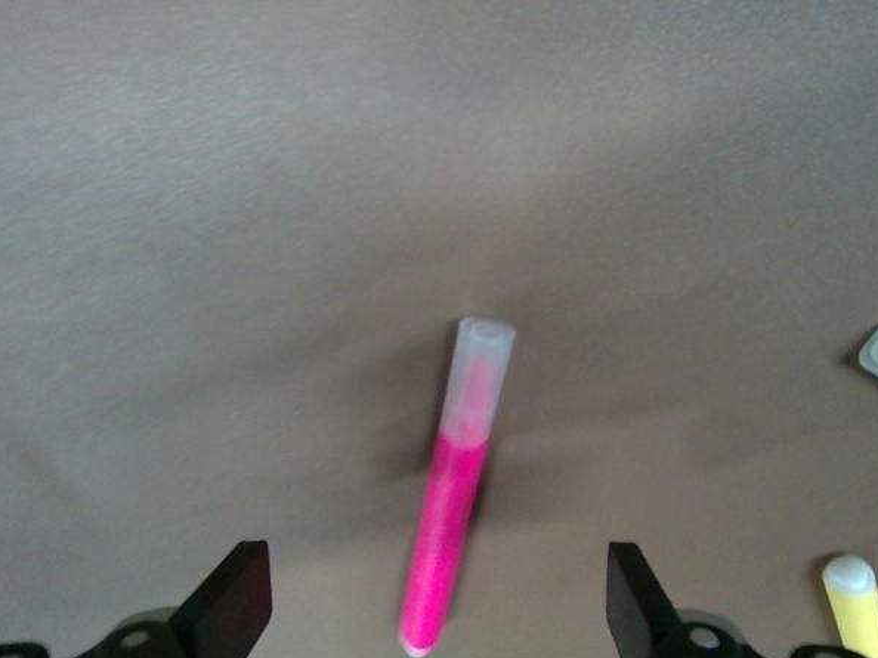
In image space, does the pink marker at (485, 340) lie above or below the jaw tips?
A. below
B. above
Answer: B
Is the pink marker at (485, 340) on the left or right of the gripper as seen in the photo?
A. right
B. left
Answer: A
